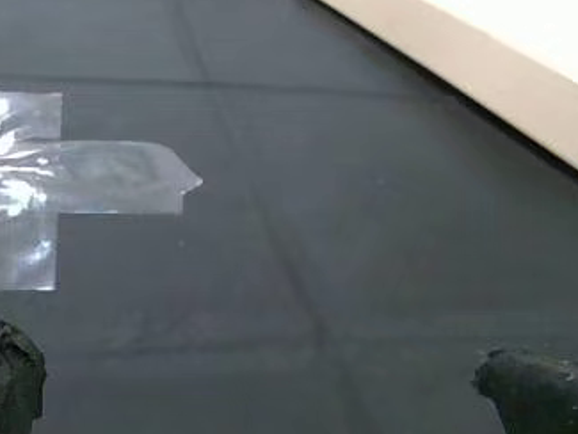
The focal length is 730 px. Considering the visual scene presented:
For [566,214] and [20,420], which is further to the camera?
[566,214]

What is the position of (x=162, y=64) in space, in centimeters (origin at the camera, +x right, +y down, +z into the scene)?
(-6.5, -7.8, 37.8)

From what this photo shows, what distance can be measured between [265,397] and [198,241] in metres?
0.07

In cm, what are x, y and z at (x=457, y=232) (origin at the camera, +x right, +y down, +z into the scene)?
(6.4, 0.7, 28.4)

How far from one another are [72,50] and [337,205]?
178 millimetres

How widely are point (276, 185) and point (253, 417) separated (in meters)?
0.12

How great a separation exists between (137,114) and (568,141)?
0.653 ft

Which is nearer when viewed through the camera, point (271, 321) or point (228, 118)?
point (271, 321)

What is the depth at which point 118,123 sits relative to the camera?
1.043 ft

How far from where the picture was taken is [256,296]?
0.758 ft

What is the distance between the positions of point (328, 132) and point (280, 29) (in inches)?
5.34

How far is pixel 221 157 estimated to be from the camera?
305 mm

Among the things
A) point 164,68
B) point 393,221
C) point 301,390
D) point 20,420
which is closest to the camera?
point 20,420

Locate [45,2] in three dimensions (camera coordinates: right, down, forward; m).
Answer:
(-0.144, -0.127, 0.431)

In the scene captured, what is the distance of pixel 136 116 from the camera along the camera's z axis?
32.5 centimetres

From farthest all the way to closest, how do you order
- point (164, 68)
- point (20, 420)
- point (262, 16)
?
point (262, 16) → point (164, 68) → point (20, 420)

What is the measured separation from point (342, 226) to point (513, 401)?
0.18 metres

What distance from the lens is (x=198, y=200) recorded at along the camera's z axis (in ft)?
0.90

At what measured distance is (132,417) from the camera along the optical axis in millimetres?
181

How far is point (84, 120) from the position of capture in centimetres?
31.4

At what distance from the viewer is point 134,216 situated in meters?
0.26

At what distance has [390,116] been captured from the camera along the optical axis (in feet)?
1.20

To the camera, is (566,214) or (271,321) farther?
(566,214)
